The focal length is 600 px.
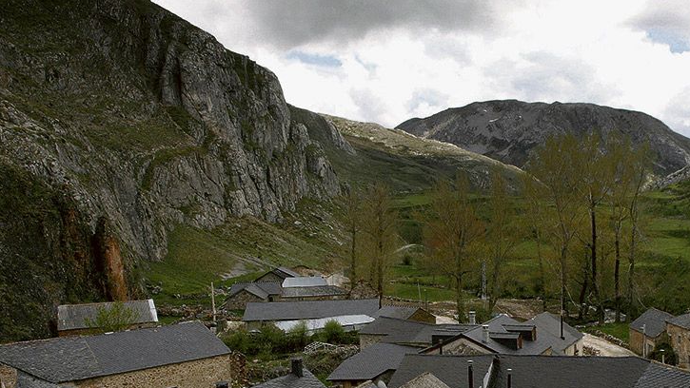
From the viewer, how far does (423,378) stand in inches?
986

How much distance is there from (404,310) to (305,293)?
856 inches

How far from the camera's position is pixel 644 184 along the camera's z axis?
54.3m

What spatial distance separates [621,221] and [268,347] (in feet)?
109

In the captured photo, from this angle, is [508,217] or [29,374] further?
[508,217]

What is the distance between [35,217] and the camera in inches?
2233

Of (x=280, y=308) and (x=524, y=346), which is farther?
(x=280, y=308)

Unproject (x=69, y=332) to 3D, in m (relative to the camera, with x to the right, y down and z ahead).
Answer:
(-20.91, 10.83, 49.48)

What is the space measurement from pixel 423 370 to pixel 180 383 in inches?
560

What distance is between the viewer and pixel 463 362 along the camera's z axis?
29.1 metres

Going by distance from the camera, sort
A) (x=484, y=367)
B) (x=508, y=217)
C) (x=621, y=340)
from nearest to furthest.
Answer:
(x=484, y=367), (x=621, y=340), (x=508, y=217)

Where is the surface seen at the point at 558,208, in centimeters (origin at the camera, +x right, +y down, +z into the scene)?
(1964, 131, 5354)

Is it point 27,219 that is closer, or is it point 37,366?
point 37,366

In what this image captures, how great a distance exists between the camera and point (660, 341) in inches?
1710

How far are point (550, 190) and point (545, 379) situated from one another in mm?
31206

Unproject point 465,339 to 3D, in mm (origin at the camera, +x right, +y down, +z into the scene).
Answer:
(7223, 8712, 34886)

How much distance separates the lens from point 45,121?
3262 inches

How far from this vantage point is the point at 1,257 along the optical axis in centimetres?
5143

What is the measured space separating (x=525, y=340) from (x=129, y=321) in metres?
30.5

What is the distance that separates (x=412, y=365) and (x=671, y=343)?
2504 cm

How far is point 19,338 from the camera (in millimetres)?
45181

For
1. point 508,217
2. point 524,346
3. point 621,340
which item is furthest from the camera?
point 508,217

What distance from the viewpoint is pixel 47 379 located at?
30.3 metres
